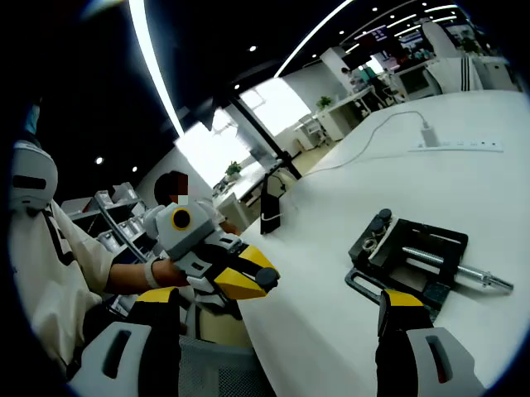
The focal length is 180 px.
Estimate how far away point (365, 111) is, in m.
3.048
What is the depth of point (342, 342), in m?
0.159
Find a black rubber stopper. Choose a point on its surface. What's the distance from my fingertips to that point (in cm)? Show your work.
Where the fingertips would meet: at (279, 289), depth: about 12.5 cm
Black rubber stopper: at (267, 276), depth: about 13.3 cm
Forward = object depth - fingertip depth = 13.3 - 12.5 = 0.8 cm
Right of the fingertips: about -0.9 cm
Down from the fingertips: about -0.8 cm
Straight-line distance = sqrt(forward^2 + right^2 + down^2) = sqrt(0.8^2 + (-0.9)^2 + (-0.8)^2) = 1.4 cm
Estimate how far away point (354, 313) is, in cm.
18.4
